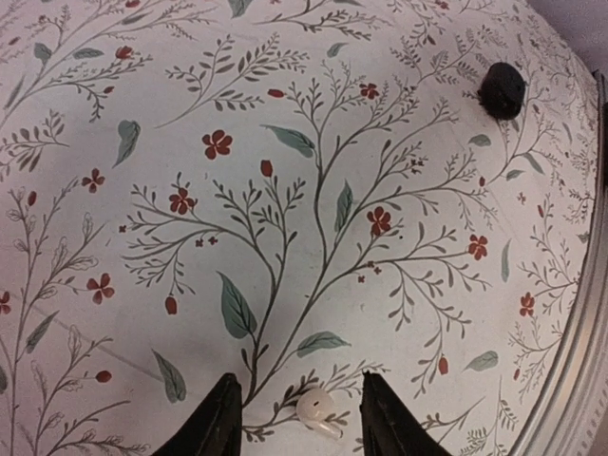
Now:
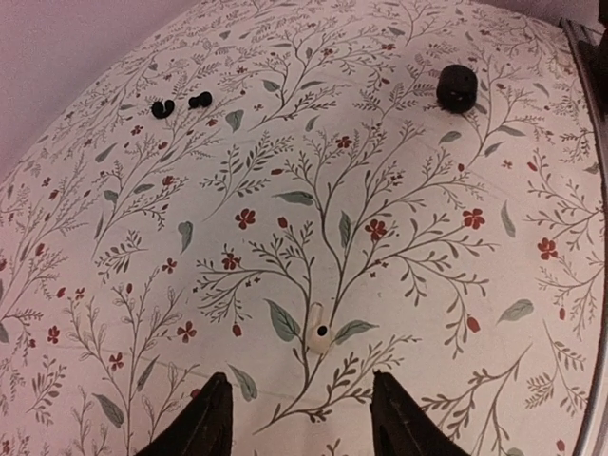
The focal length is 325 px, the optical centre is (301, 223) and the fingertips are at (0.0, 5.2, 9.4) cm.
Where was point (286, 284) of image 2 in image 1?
[251, 259]
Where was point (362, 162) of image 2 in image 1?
[384, 126]
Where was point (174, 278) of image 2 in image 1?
[96, 202]
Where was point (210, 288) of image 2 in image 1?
[144, 233]
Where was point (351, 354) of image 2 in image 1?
[311, 372]
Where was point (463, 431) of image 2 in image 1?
out of view
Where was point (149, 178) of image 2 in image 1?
[100, 41]
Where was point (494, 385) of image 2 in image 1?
[441, 431]
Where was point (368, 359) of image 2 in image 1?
[329, 382]
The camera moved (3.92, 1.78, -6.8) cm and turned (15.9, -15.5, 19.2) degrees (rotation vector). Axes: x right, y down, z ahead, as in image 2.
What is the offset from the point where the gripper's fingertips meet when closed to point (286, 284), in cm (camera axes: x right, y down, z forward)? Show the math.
Same point in image 1: (251, 259)
Lens distortion: small
With the camera's turn undone = (251, 259) rotated by (-15.9, 15.5, -19.2) degrees = (370, 355)
Shift in x = 370 - 286 = 84 px
Pixels from centre = 370 - 301 = 69 px
Depth = (focal length × move right - pixels from centre × move ahead) / shift = (325 × 3.92 - 69 × (-6.8)) / 84 = (1274 - (-469.2)) / 84 = 1743.2 / 84 = 20.8 cm
Right of the camera = (x - centre x) × depth / focal length = (286 - 301) × 20.8 / 325 = -1.0 cm
Down from the camera = (y - centre y) × depth / focal length = (284 - 223) × 20.8 / 325 = 3.9 cm
Offset = (right, down, depth) - fingertips = (-1.0, 3.9, 20.8) - (0.0, 5.2, 9.4) = (-1.0, -1.3, 11.4) cm
Between the fingers? no
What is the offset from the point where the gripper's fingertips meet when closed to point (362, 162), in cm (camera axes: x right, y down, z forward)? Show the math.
Same point in image 1: (384, 126)
Lens distortion: small
With the camera's turn undone = (384, 126) rotated by (-15.9, 15.5, -19.2) degrees = (453, 176)
Shift in x = 453 - 362 = 91 px
Pixels from centre = 453 - 301 = 152 px
Depth = (focal length × move right - pixels from centre × move ahead) / shift = (325 × 3.92 - 152 × (-6.8)) / 91 = (1274 - (-1033.6)) / 91 = 2307.6 / 91 = 25.4 cm
Right of the camera ≈ 4.9 cm
Down from the camera ≈ -4.8 cm
Offset = (right, down, depth) - fingertips = (4.9, -4.8, 25.4) - (0.0, 5.2, 9.4) = (4.9, -10.0, 16.0) cm
Between the fingers? no
